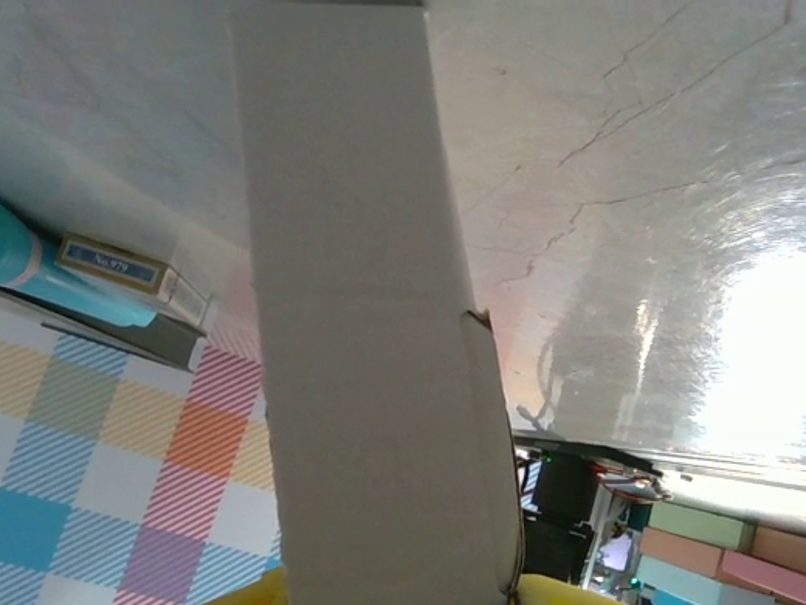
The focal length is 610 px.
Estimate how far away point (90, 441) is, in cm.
78.8
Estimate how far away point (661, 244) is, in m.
0.14
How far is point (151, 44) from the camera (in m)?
0.12
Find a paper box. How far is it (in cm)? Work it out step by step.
Position in the image: (400, 518)
Edges: (266, 387), (496, 363)
Size in the image = √((496 − 266)² + (387 − 363)²) = 231 px
Real size ≈ 3.0 cm
Distance = focal length × real size / size in the image = 610 × 3.0 / 231 = 7.9 cm
